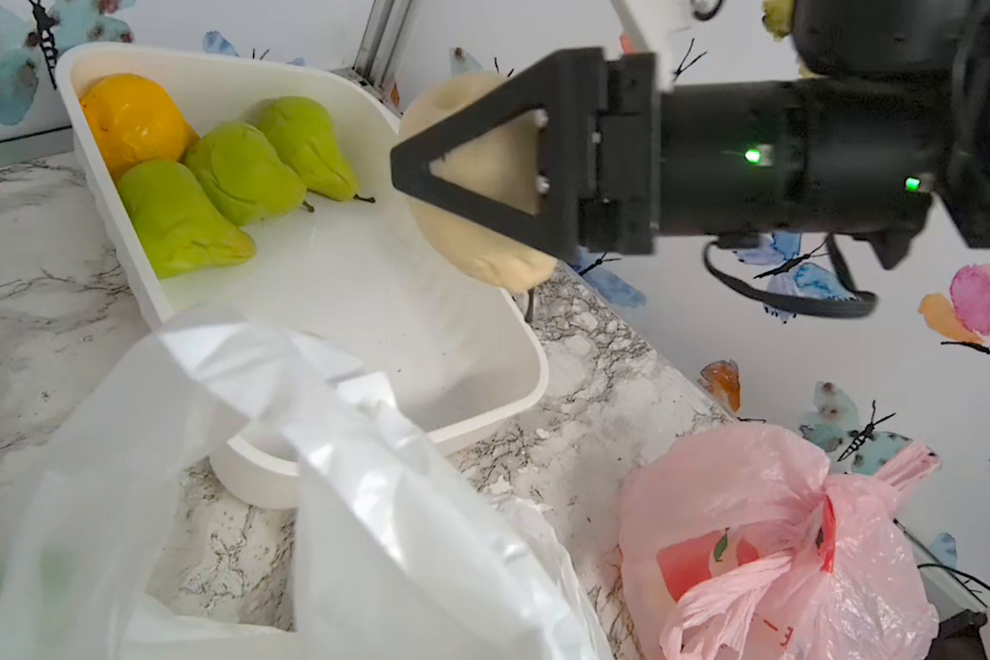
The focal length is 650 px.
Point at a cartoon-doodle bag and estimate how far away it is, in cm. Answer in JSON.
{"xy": [782, 612], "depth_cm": 39.8}
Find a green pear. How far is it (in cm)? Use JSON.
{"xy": [245, 179], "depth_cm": 47.6}
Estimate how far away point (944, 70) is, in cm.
19.7
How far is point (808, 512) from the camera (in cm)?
42.0
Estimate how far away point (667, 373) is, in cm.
71.2
